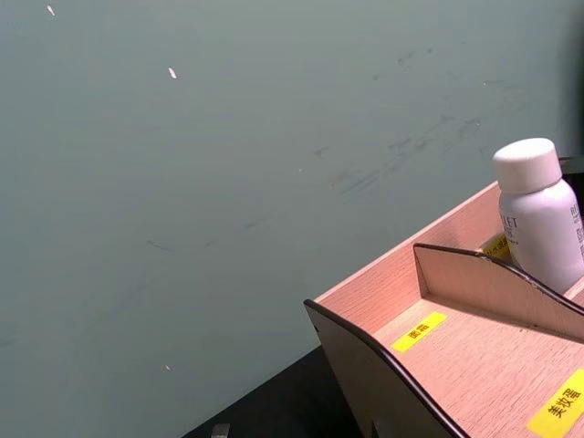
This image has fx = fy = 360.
distance from camera to the spot at pixel (422,81) (centimetres) = 44.9
camera depth of the spot at pixel (463,115) (centimetres) = 47.8
distant one of the spot at pixel (92,173), the spot at pixel (441,183) = spot at pixel (441,183)
